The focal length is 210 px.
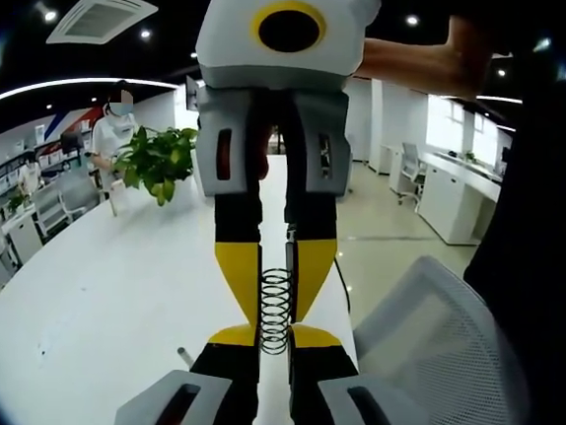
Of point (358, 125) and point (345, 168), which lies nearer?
point (345, 168)

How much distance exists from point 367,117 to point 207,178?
565.5 cm

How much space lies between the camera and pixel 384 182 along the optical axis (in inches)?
148.87

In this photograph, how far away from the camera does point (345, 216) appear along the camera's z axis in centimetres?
242.2

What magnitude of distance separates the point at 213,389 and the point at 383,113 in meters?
5.128

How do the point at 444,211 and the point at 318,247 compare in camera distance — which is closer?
the point at 318,247

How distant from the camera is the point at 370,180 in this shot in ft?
12.798

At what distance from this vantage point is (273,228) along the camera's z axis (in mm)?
588

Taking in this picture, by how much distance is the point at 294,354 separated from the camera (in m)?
0.069

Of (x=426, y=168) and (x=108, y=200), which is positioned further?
(x=426, y=168)

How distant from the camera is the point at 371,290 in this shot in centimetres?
132.9

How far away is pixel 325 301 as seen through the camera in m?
0.343

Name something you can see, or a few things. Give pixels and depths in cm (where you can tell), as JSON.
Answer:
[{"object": "thin metal pin", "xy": [184, 357], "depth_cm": 19.2}, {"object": "spring", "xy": [275, 312]}]

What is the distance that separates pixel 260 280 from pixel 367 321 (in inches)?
10.10

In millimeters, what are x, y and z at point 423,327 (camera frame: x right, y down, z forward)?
(184, 143, 193)

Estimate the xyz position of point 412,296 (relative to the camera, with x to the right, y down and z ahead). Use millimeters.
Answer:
(170, 105, 217)

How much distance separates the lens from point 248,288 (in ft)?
0.309

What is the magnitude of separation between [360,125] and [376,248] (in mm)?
4099
